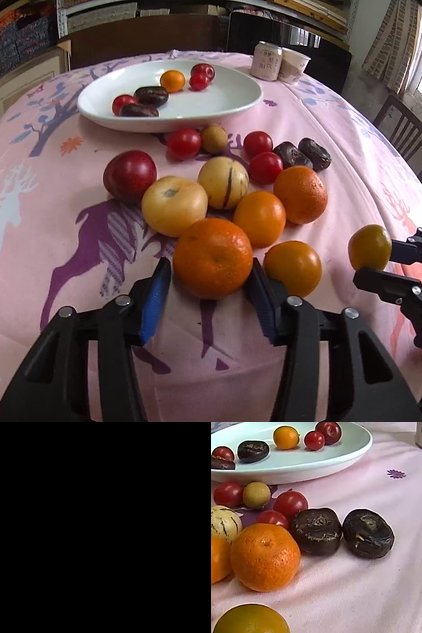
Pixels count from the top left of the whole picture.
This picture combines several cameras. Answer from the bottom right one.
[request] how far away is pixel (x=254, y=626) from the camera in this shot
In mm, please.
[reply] 96 millimeters from the camera.
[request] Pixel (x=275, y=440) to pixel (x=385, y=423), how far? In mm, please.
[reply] Close to 270 millimeters.
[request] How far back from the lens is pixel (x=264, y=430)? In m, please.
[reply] The depth is 0.425 meters.
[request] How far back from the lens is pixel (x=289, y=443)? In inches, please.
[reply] That's 13.6 inches.
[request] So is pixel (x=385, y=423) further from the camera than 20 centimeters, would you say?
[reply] yep
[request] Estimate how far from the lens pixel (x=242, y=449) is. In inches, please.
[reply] I'd say 12.5 inches.
